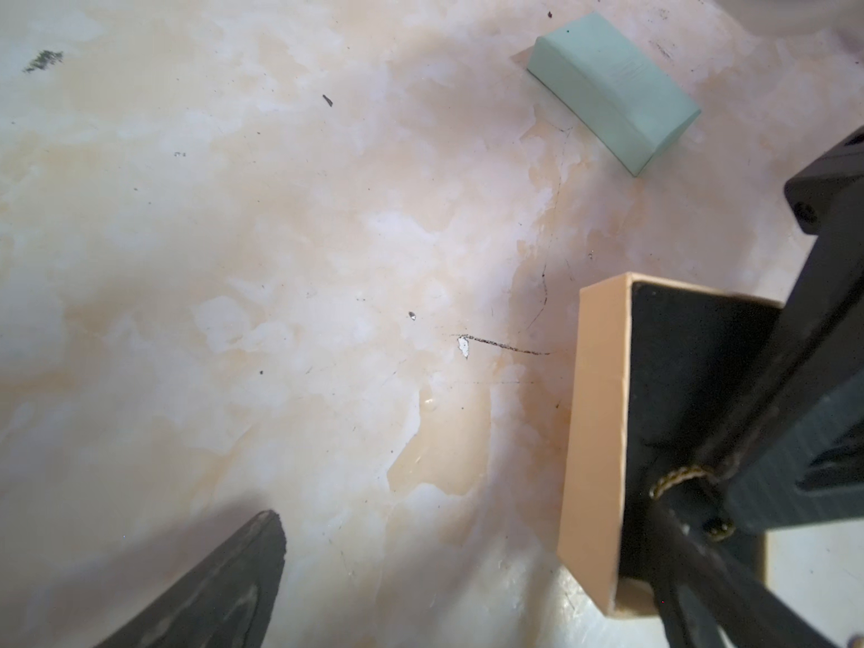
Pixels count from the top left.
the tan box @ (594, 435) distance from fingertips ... 43 mm.
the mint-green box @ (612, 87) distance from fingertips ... 195 mm.
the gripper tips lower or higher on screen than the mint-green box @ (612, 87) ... Lower.
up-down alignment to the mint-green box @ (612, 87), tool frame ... Up 100 mm.
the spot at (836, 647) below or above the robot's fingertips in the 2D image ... Below.
